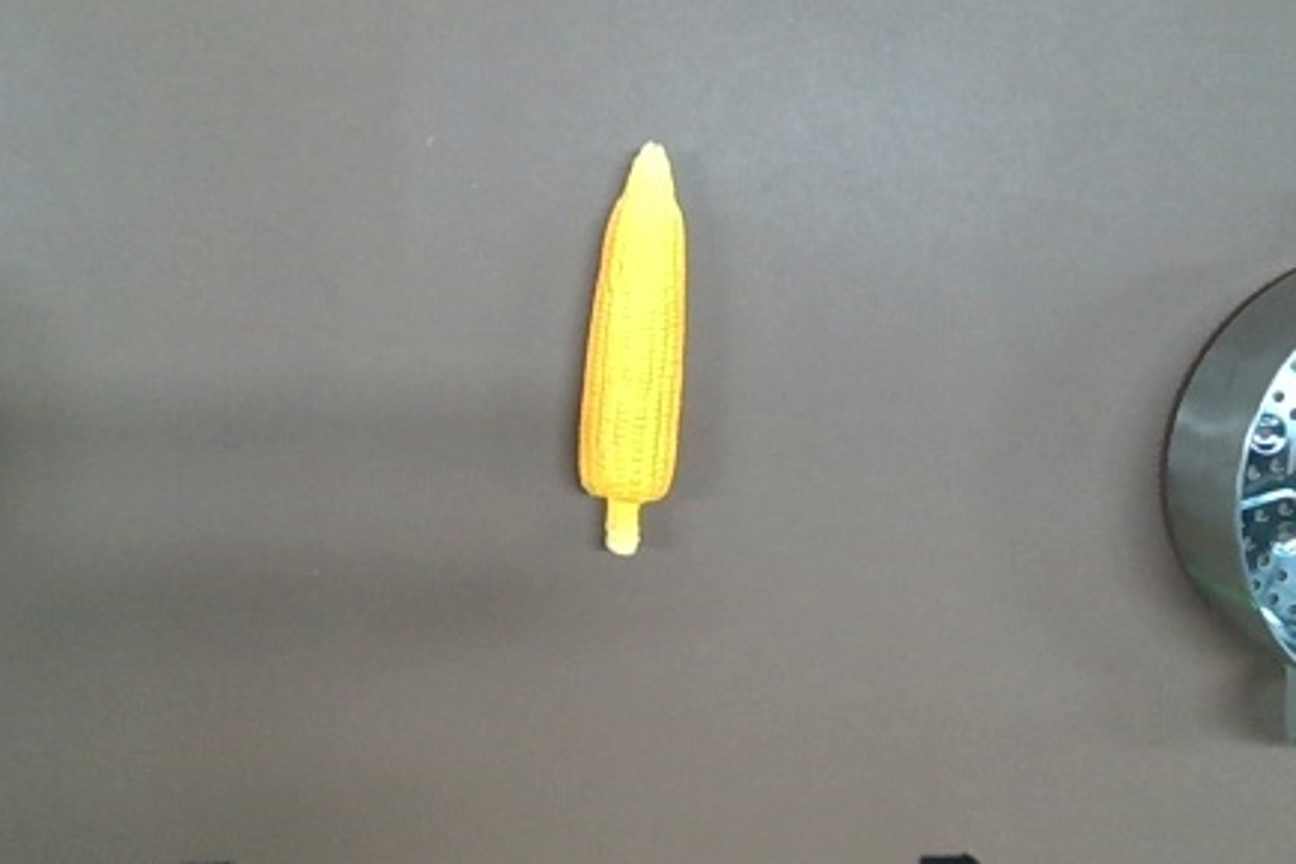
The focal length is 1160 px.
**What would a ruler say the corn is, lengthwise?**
About 8.4 in, I think.

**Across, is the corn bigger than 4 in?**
no

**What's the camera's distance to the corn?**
It's roughly 22.7 in from the lens.

